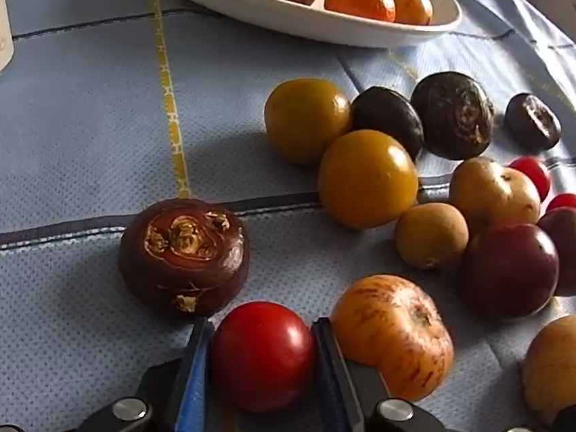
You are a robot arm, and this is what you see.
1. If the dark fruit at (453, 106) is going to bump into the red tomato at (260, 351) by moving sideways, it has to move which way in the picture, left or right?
left
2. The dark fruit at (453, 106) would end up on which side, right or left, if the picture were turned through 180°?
left
